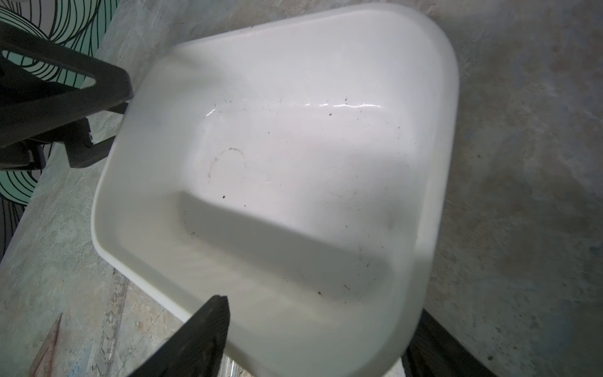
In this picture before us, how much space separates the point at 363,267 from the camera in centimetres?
13.3

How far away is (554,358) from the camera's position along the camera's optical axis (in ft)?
0.321

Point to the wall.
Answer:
(421, 261)

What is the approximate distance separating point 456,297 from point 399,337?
2.78 inches

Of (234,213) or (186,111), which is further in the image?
(186,111)

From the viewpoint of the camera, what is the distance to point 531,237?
109mm

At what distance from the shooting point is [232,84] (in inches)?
7.46

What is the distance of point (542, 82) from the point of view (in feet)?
0.389

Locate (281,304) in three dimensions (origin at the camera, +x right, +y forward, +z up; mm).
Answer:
(-18, 149, -78)

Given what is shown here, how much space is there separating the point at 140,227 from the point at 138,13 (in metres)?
0.446

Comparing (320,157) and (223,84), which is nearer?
(320,157)

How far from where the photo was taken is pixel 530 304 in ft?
0.342

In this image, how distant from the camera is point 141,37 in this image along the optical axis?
14.80 inches

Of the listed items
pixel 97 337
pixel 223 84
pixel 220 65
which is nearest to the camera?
pixel 220 65

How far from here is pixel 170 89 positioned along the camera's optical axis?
0.199 meters

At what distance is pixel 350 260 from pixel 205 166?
16.1 centimetres

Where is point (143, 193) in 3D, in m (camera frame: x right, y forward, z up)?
(-0.151, 0.195, -0.006)
